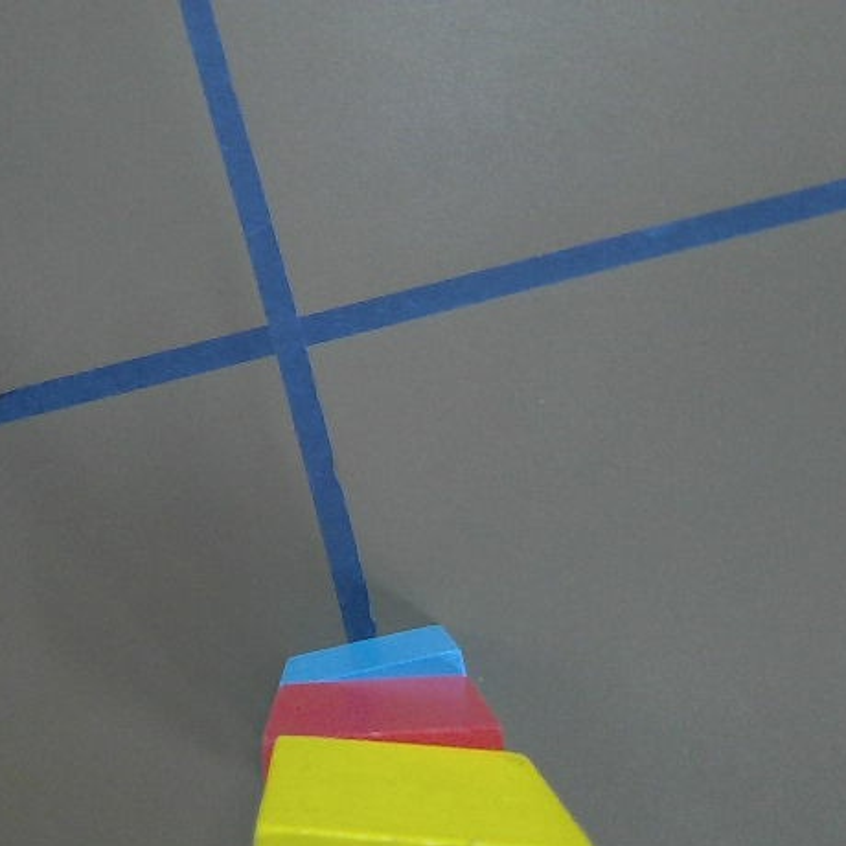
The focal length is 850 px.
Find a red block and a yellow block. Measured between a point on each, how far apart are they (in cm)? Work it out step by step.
Red block: pixel (348, 708), depth ≈ 20.3 cm
Yellow block: pixel (352, 810), depth ≈ 14.0 cm
Difference across the image ≈ 0.3 cm
Depth difference = 20.3 − 14.0 = 6.3 cm
Total distance = √(difference across the image² + depth difference²) = √(0.3² + 6.3²) = 6.3 cm
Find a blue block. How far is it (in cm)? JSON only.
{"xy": [425, 651], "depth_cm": 23.3}
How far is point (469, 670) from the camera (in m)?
0.271
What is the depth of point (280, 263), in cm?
27.6
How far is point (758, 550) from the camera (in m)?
0.272
